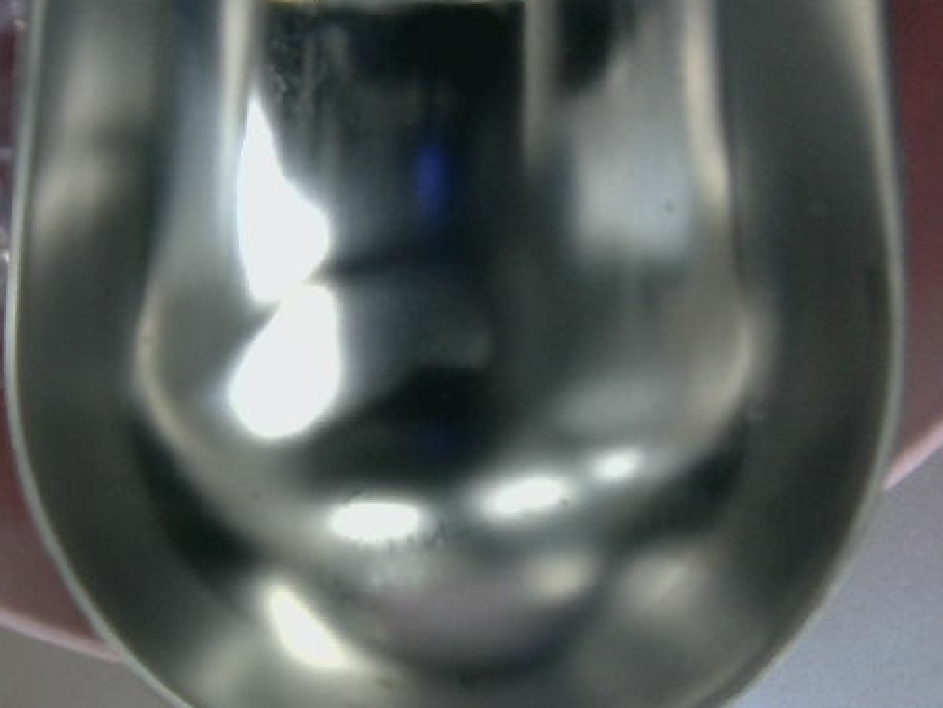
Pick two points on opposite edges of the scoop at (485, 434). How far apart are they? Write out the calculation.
Real size ≈ 10.8 cm
Edges: (14, 434), (889, 434)
Size in pixels = 889 - 14 = 875 px
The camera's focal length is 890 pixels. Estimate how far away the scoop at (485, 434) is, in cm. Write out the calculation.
Distance from the camera = focal length · real size / size in pixels = 890 · 10.8 / 875 = 11.0 cm
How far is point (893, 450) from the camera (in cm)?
11.9
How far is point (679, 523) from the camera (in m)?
0.114
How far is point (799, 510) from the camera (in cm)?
11.3
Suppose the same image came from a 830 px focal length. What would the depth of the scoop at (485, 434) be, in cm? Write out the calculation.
Distance from the camera = focal length · real size / size in pixels = 830 · 10.8 / 875 = 10.2 cm
